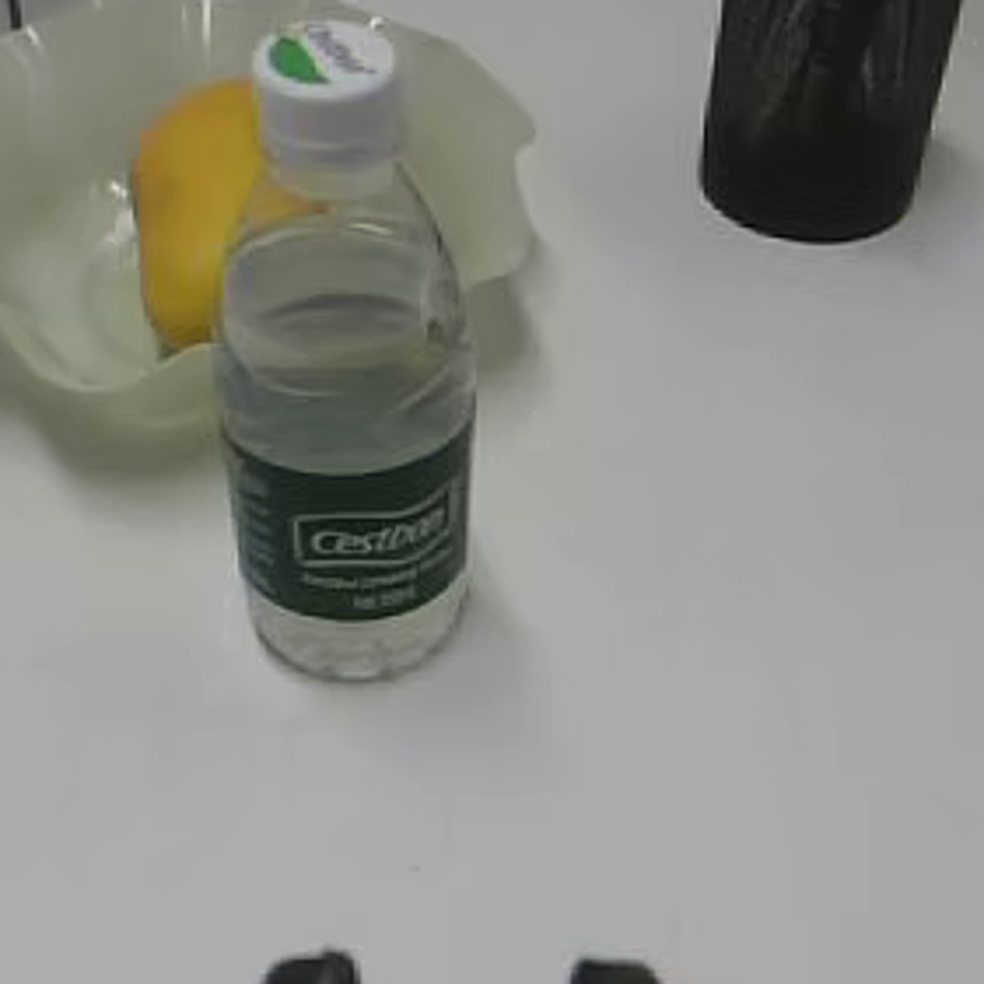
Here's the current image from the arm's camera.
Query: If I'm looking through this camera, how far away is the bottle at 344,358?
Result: Its depth is about 15.3 inches.
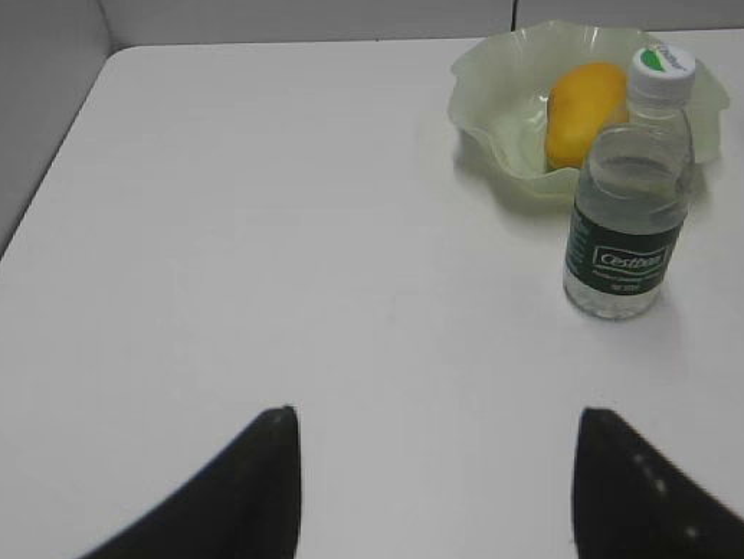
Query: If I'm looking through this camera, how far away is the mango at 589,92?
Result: Its depth is about 21.2 inches.
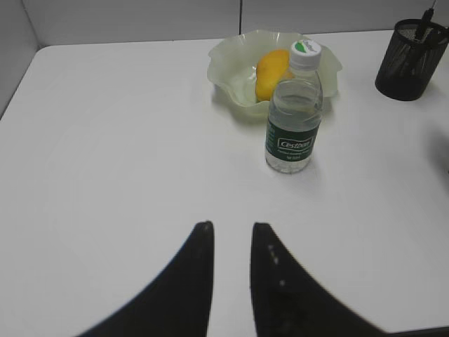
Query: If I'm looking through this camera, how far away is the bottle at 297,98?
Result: Its depth is about 15.0 inches.
